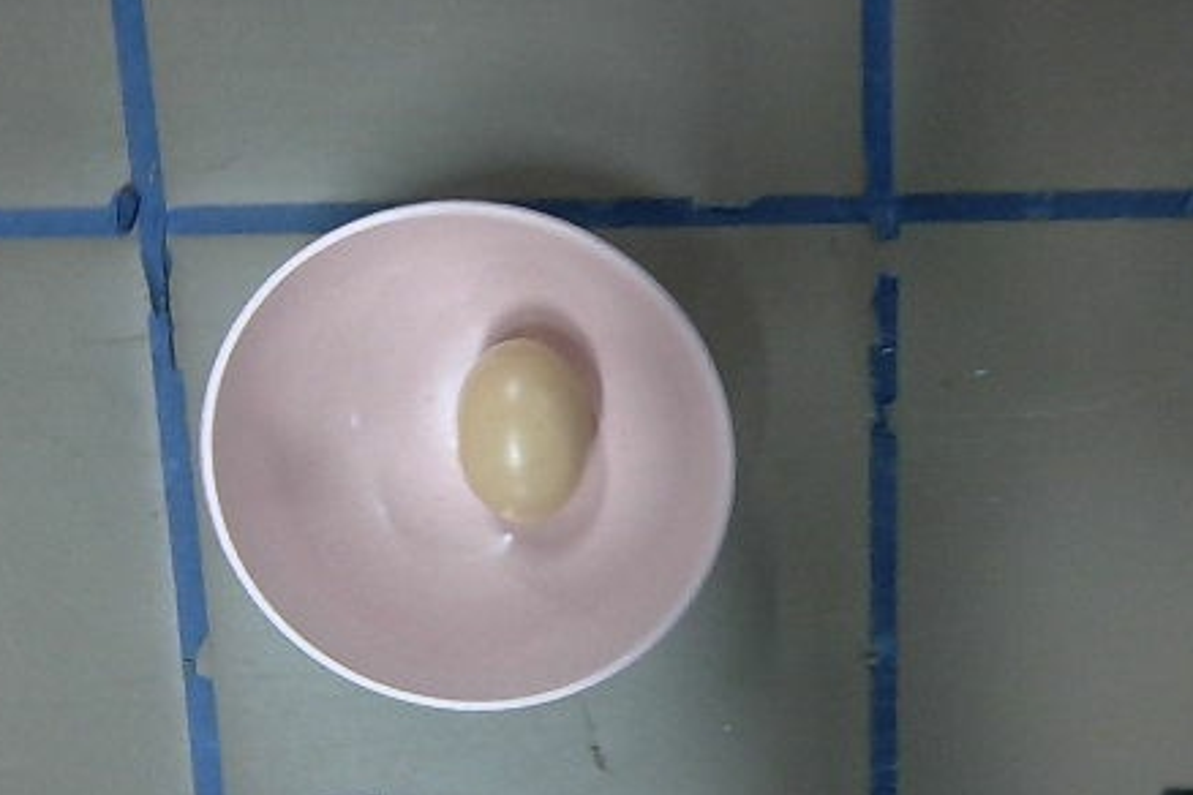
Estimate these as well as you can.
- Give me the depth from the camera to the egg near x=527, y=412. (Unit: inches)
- Approx. 15.3 in
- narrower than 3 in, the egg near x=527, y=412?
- Yes
